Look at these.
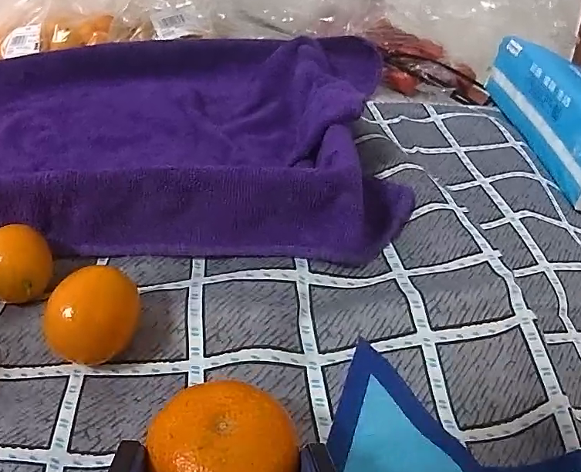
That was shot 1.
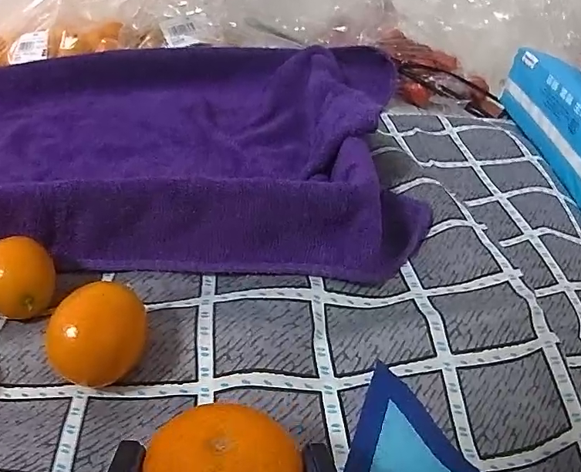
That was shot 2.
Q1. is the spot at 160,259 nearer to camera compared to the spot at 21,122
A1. Yes

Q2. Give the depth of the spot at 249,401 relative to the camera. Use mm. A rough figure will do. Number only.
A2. 141

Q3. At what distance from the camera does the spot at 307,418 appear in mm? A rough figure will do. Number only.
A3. 138

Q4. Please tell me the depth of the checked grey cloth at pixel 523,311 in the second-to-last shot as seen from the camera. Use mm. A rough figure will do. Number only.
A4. 166

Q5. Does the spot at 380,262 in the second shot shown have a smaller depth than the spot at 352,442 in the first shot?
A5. No

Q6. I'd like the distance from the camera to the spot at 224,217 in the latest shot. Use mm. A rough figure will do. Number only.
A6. 179

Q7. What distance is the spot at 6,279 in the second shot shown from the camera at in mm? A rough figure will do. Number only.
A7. 150

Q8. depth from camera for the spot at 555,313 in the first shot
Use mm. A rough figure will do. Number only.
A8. 180

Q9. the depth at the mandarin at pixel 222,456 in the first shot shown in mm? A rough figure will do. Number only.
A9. 93

